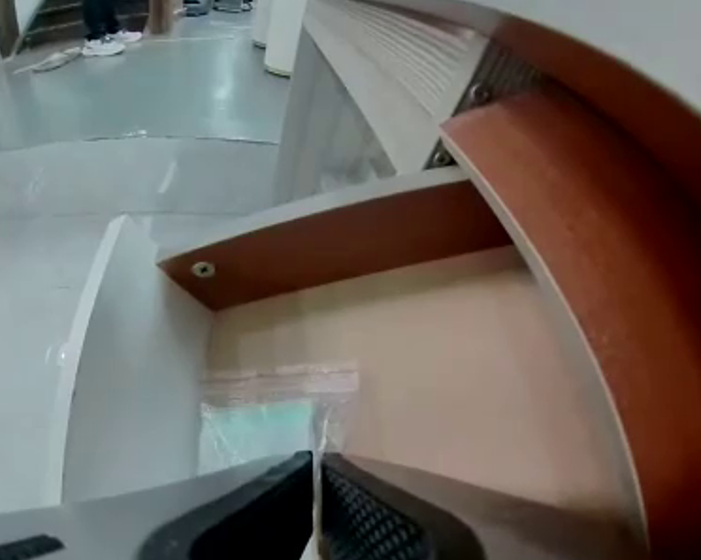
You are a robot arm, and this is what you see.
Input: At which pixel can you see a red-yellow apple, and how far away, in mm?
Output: I can't find the red-yellow apple in this picture.
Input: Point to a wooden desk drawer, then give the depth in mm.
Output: [336, 244], 140 mm
